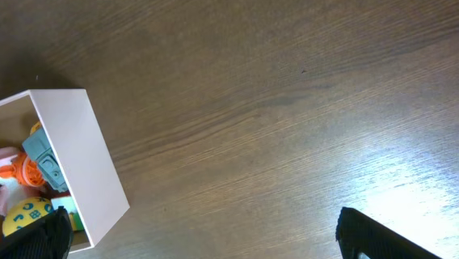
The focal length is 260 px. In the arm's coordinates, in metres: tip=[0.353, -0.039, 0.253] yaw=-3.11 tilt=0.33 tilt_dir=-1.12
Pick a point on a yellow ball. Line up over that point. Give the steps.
Yellow ball: at (34, 208)
Where the gripper would land: (226, 129)
Offset right in the image ≈ -0.242 m
Offset up in the image ≈ -0.099 m
Image right, in the arm's axes = (cos(yaw), sin(yaw)) = (cos(-3.11), sin(-3.11)) = (-1.000, -0.032)
Image up, in the arm's axes = (-sin(yaw), cos(yaw)) = (0.032, -1.000)
Move = offset right × image right + offset up × image up = -0.242 × (-1.000, -0.032) + (-0.099) × (0.032, -1.000) = (0.239, 0.107) m
Goal = tip + move = (0.353, -0.039) + (0.239, 0.107) = (0.592, 0.068) m
Distance to move = √(0.239² + 0.107²) = 0.262 m
Lined up to begin with (within 0.02 m)? 0.262 ≥ 0.02, so no
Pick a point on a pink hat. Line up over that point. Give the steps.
Pink hat: at (3, 154)
Where the gripper would land: (226, 129)
Offset right in the image ≈ -0.309 m
Offset up in the image ≈ -0.037 m
Image right, in the arm's axes = (cos(yaw), sin(yaw)) = (cos(-3.11), sin(-3.11)) = (-1.000, -0.032)
Image up, in the arm's axes = (-sin(yaw), cos(yaw)) = (0.032, -1.000)
Move = offset right × image right + offset up × image up = -0.309 × (-1.000, -0.032) + (-0.037) × (0.032, -1.000) = (0.308, 0.047) m
Goal = tip + move = (0.353, -0.039) + (0.308, 0.047) = (0.661, 0.008) m
Distance to move = √(0.308² + 0.047²) = 0.312 m
Lined up to begin with (within 0.02 m)? 0.312 ≥ 0.02, so no
